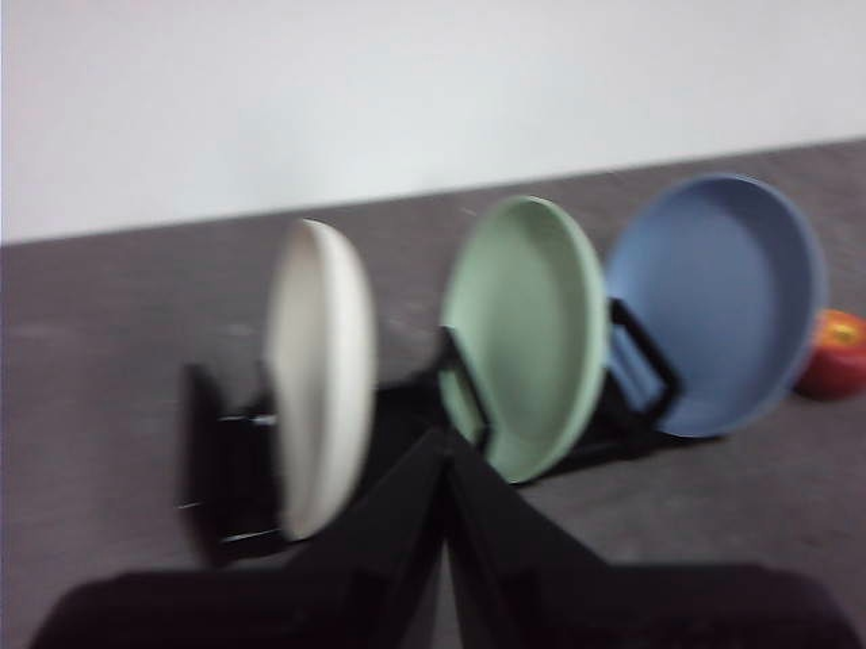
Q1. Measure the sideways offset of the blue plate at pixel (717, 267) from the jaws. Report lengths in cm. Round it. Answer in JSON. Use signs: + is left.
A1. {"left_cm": -22}

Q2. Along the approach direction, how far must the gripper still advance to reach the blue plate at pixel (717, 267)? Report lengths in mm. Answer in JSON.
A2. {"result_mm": 371}

